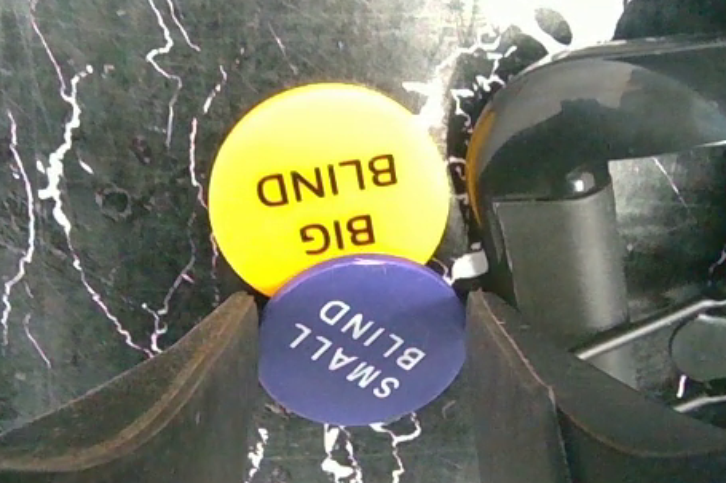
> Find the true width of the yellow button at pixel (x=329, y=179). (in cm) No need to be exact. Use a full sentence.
A grasp on the yellow button at pixel (x=329, y=179) requires a jaw opening of about 5 cm.
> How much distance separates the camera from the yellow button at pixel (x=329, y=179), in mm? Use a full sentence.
The yellow button at pixel (x=329, y=179) is at a depth of 138 mm.
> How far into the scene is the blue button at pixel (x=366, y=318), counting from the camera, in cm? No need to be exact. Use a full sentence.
The distance from the camera to the blue button at pixel (x=366, y=318) is 15 cm.
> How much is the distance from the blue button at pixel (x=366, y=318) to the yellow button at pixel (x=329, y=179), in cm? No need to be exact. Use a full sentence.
The 3D distance between the blue button at pixel (x=366, y=318) and the yellow button at pixel (x=329, y=179) comes to 3 cm.
